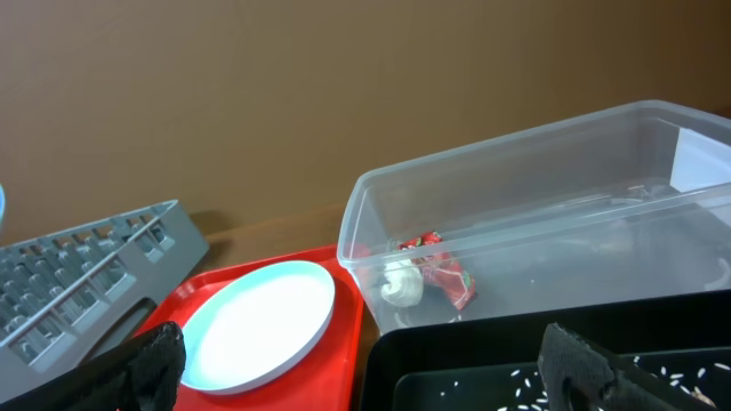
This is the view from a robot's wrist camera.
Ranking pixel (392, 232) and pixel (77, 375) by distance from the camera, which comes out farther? pixel (392, 232)
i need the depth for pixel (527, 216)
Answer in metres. 0.429 meters
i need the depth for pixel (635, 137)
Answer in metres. 0.374 meters
